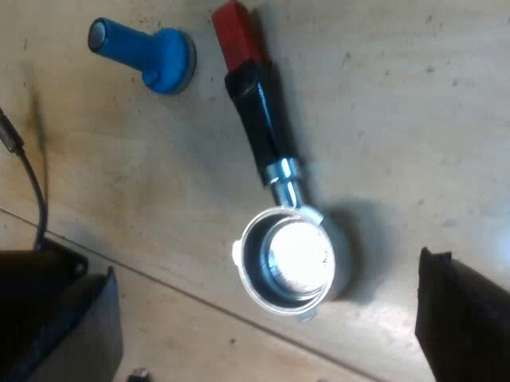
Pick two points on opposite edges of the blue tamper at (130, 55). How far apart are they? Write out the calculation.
True span ≈ 7.6 cm
Edge pixels: (90, 49), (195, 65)
Span in pixels = sqrt((195 - 90)^2 + (65 - 49)^2) = 106 px
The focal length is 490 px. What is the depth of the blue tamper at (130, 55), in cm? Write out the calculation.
Distance from the camera = focal length * true span / span in pixels = 490 * 7.6 / 106 = 35.1 cm
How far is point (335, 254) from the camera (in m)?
0.250
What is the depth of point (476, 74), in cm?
25.0
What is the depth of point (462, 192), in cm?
24.8
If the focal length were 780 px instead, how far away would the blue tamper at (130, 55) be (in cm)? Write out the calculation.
Distance from the camera = focal length * true span / span in pixels = 780 * 7.6 / 106 = 55.9 cm
